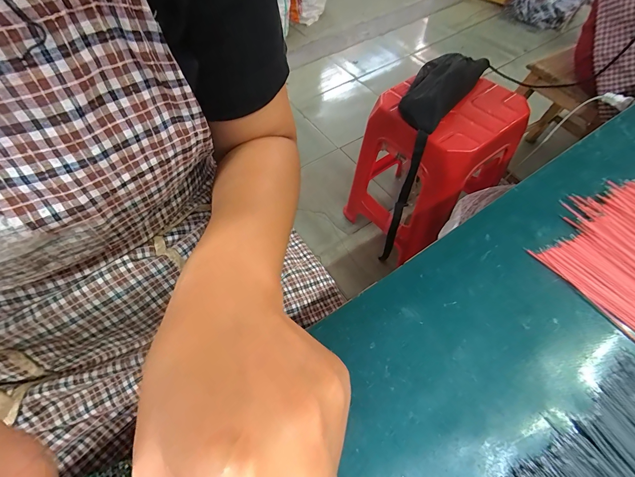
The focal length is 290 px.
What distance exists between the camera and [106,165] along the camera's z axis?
0.15 m

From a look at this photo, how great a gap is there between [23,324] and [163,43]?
0.23 metres

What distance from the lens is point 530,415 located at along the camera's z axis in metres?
0.17

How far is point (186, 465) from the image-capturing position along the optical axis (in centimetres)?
8.5

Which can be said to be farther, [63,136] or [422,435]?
[422,435]

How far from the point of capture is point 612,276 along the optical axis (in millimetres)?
212

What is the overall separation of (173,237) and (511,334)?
0.947ft

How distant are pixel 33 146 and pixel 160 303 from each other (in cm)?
16.8

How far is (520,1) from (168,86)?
6.994ft

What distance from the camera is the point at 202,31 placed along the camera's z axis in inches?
6.92

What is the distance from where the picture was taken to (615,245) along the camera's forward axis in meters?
0.22

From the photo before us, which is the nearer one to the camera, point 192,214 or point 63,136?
point 63,136

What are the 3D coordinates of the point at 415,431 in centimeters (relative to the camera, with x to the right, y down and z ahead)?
(5.9, 11.5, 17.3)

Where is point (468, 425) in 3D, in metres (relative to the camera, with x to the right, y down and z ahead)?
(0.090, 0.112, 0.173)

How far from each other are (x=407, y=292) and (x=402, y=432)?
0.09m

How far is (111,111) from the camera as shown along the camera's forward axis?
144mm

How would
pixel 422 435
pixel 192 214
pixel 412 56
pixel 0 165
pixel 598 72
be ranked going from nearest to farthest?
pixel 0 165
pixel 422 435
pixel 192 214
pixel 598 72
pixel 412 56

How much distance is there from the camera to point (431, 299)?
212mm

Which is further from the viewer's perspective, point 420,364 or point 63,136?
point 420,364

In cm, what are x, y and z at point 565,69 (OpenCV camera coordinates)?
(64.6, -43.8, 75.5)

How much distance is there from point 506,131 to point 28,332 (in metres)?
0.90

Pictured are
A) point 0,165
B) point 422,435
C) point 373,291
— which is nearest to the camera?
point 0,165

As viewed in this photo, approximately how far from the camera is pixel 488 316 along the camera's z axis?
0.20m
